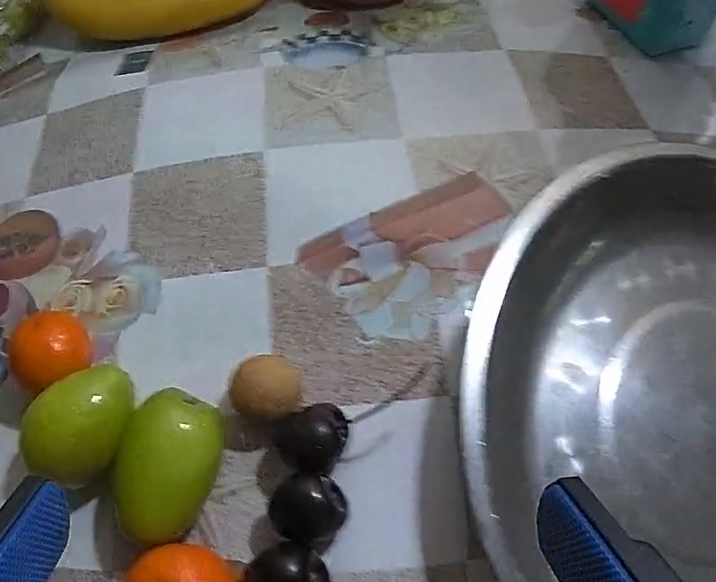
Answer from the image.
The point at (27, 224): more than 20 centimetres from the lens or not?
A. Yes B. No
A.
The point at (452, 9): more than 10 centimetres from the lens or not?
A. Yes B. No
A.
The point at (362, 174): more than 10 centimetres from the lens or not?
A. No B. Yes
B.
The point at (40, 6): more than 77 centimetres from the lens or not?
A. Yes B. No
B.
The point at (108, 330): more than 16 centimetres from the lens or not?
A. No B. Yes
B.
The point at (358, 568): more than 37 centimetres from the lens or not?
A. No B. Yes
A.
